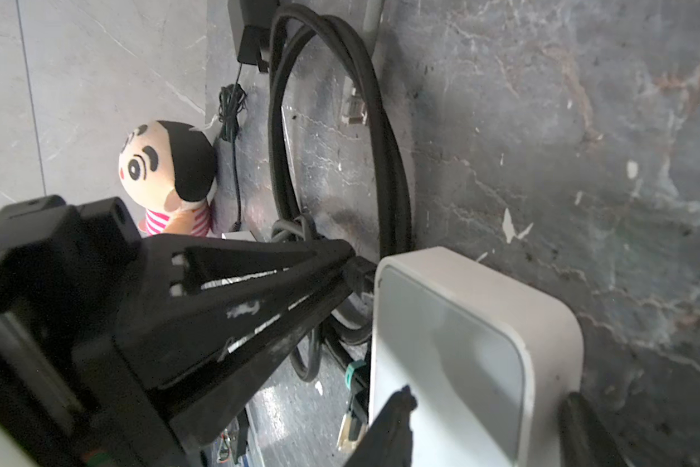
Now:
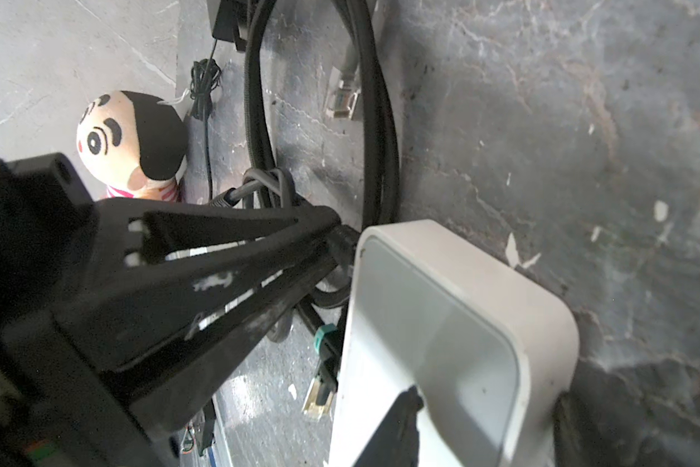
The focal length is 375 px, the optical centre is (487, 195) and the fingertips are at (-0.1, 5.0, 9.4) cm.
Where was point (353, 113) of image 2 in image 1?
[365, 117]
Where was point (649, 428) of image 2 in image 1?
[635, 370]
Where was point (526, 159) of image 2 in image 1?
[516, 139]
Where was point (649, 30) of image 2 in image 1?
[612, 11]
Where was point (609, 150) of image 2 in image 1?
[585, 121]
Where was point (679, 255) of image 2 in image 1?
[649, 207]
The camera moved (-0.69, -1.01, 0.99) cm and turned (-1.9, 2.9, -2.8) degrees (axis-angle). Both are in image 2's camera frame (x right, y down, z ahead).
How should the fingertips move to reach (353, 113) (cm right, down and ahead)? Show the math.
In image 1: (365, 117)
Lens distortion: small
Corrected for the turn = (365, 117) rotated by (1.9, -2.9, 2.8) degrees = (347, 96)
Disparity in y = 96 - 113 = -17 px
Pixels from centre = 96 - 195 = -99 px
Depth = (focal length × move down - pixels from centre × move ahead) / disparity = (375 × (-1.01) - (-99) × 0.99) / (-17) = (-378.75 - (-98.01)) / (-17) = -280.74 / (-17) = 16.5 cm
Right of the camera ≈ -5.9 cm
Down from the camera ≈ -3.4 cm
Offset = (right, down, depth) - fingertips = (-5.9, -3.4, 16.5) - (-0.1, 5.0, 9.4) = (-5.8, -8.4, 7.1) cm
Is that point where the fingertips would close? no
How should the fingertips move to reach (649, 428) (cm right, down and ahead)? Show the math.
In image 1: (635, 370)
Lens distortion: small
Corrected for the turn = (635, 370) rotated by (1.9, -2.9, 2.8) degrees = (603, 358)
Disparity in y = 358 - 428 = -70 px
Pixels from centre = 358 - 195 = 163 px
Depth = (focal length × move down - pixels from centre × move ahead) / disparity = (375 × (-1.01) - 163 × 0.99) / (-70) = (-378.75 - 161.37) / (-70) = -540.12 / (-70) = 7.7 cm
Right of the camera ≈ 3.4 cm
Down from the camera ≈ 4.5 cm
Offset = (right, down, depth) - fingertips = (3.4, 4.5, 7.7) - (-0.1, 5.0, 9.4) = (3.5, -0.5, -1.7) cm
Is that point where the fingertips would close? maybe
